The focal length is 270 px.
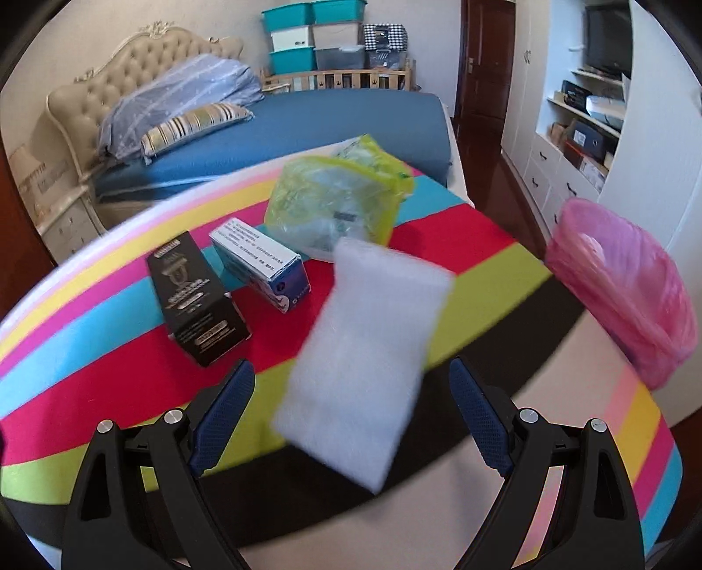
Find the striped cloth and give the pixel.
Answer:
[110, 395]

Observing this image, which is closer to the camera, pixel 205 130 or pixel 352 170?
pixel 352 170

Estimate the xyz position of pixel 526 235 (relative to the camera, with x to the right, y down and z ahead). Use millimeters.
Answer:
(1063, -338, 1396)

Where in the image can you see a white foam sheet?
[364, 360]

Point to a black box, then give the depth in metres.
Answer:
[198,298], 0.125 metres

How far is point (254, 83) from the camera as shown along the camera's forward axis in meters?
1.515

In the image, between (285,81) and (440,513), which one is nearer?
(440,513)

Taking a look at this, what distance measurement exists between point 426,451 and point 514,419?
60 millimetres

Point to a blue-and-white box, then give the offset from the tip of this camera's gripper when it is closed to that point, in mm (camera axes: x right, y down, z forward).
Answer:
[263,263], offset (-52, -52, 18)

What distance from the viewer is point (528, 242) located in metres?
1.352

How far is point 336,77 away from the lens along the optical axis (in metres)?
2.304

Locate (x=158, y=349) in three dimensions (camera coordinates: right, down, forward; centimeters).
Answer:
(-13.3, 4.0, 14.7)

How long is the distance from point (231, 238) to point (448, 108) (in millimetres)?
3942

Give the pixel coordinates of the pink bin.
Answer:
(623, 285)

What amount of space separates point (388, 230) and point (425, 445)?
131 millimetres

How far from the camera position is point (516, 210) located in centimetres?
158.7

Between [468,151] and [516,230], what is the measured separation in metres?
1.384

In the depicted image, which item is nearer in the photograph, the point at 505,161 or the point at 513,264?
the point at 513,264

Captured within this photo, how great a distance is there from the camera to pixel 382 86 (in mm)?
2298

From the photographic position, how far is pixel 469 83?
2.405m

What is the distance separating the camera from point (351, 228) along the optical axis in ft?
0.585

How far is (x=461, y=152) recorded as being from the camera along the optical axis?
89.31 inches

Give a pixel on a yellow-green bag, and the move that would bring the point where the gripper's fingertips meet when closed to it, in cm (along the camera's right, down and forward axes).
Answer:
(334, 202), offset (-1.4, -9.4, 4.1)
